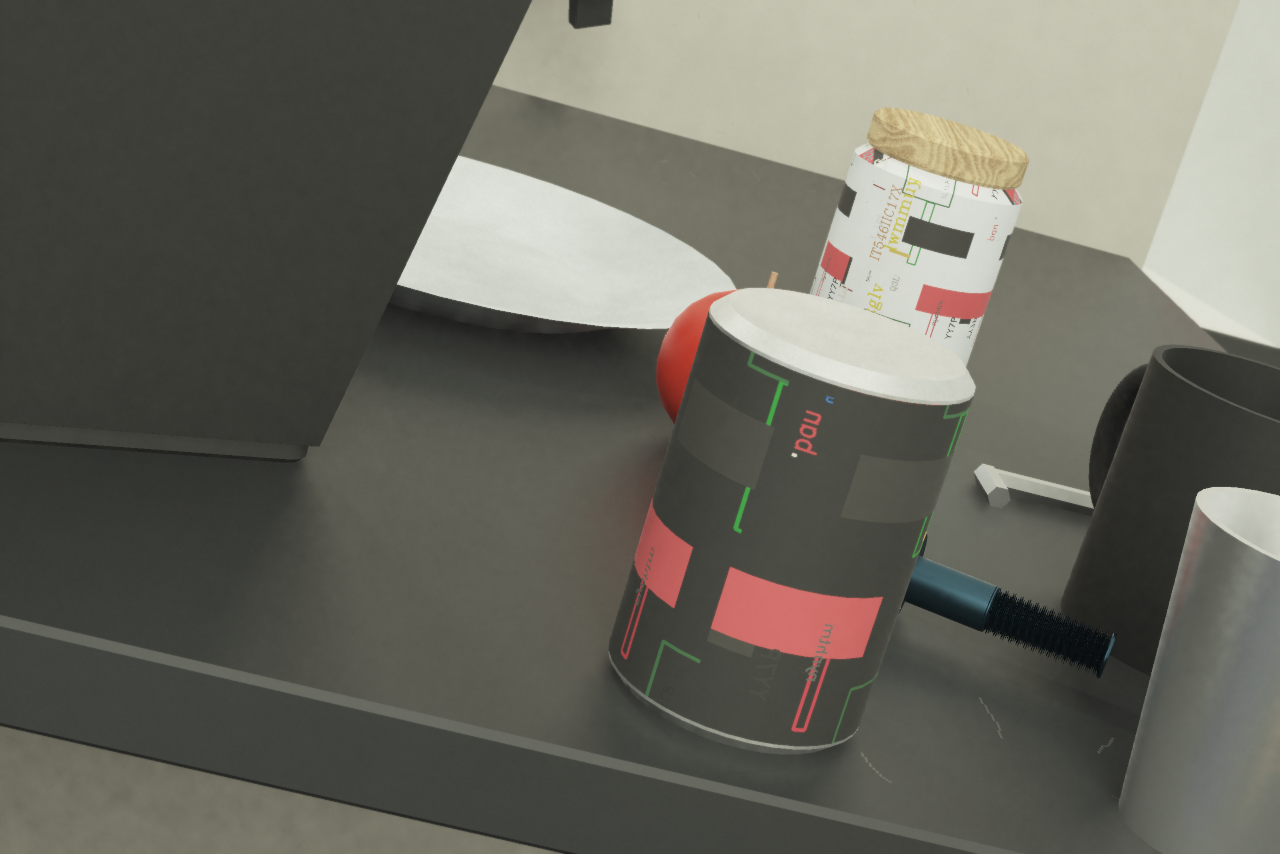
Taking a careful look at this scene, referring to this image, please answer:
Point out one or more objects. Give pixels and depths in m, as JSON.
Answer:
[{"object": "jar", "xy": [923, 225], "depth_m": 0.896}, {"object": "hex key", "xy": [1029, 490], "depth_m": 0.853}]

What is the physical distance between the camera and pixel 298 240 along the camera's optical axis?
606mm

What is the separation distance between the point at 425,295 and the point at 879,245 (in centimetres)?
20.4

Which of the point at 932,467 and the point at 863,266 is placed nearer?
the point at 932,467

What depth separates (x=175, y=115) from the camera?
0.560 meters

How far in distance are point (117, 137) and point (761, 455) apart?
18.9 cm

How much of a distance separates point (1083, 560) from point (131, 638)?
346mm

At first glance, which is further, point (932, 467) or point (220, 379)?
point (220, 379)

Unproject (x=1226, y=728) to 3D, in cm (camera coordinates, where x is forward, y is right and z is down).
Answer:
(56.1, 15.5, 8.0)

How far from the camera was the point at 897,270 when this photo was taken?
903mm

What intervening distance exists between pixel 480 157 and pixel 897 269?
0.353 metres

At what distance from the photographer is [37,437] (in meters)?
0.626

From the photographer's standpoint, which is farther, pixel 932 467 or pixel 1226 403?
pixel 1226 403

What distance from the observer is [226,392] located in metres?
0.640

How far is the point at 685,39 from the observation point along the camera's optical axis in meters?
1.404

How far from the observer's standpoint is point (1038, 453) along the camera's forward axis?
36.51 inches

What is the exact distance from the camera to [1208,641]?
560 mm

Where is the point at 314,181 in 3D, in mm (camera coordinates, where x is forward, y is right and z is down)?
(592, -91, -69)
